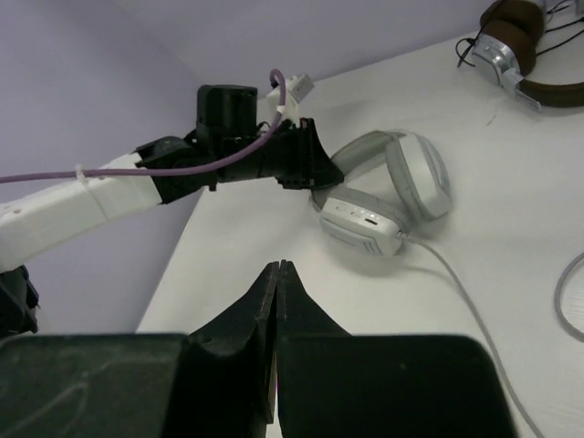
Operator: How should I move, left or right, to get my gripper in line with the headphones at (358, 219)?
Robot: From what I can see, right.
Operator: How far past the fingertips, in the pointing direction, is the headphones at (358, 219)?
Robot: Around 19.0 cm to go.
